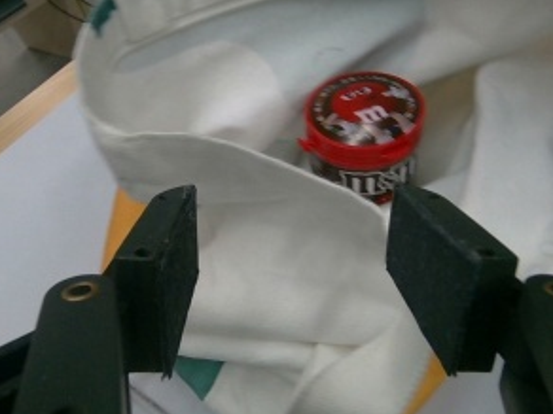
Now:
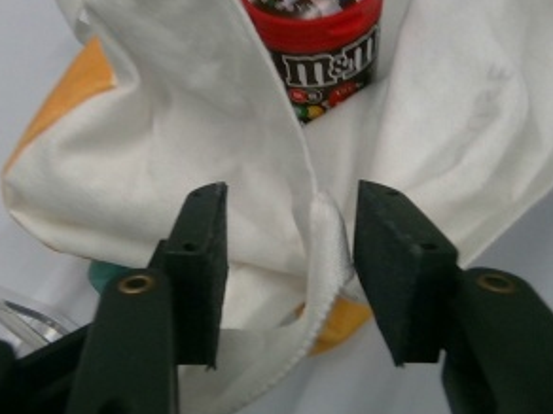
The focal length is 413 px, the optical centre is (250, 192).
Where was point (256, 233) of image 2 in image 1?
[330, 326]
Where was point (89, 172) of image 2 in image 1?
hidden
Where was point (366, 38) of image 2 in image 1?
[410, 158]
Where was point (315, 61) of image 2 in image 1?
[368, 176]
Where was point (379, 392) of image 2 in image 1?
out of view
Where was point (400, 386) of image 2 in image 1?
out of view
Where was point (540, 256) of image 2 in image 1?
out of view
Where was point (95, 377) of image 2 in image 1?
on the gripper
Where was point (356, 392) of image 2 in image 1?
out of view
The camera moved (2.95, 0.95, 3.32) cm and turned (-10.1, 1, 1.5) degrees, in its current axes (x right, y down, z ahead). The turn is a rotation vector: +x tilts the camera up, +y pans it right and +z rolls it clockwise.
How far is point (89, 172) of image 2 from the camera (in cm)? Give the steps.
Same point in image 1: hidden, so can't triangulate
Estimated depth ≈ 15.1 cm
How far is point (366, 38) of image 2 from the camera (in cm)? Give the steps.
Same point in image 1: (410, 158)
Lens distortion: small
Without the rotation = (410, 158) rotated by (10.1, -1, -1.5) degrees = (405, 79)
Shift in y = 79 − 38 = 41 px
Pixels from centre = 79 − 192 = -113 px
Depth = (focal length × move down − pixels from centre × move ahead) ÷ shift = (413 × 0.95 − (-113) × 3.32) ÷ 41 = (392.35 − (-375.16)) ÷ 41 = 767.51 ÷ 41 = 18.7 cm
